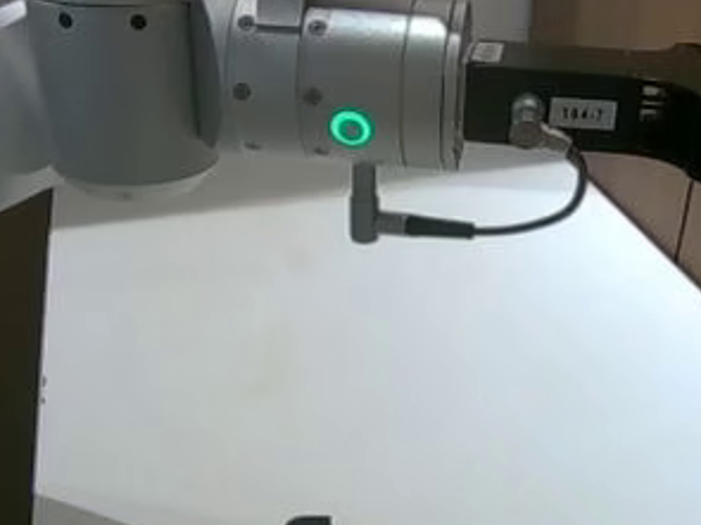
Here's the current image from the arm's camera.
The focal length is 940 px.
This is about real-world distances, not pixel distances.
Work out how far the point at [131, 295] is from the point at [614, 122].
roughly 49.6cm

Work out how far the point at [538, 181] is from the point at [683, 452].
roughly 39.8cm

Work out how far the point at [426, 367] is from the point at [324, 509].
roughly 14.8cm

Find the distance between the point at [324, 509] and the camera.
roughly 52.8cm

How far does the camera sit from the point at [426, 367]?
roughly 64.1cm

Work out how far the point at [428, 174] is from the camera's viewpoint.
roughly 92.1cm

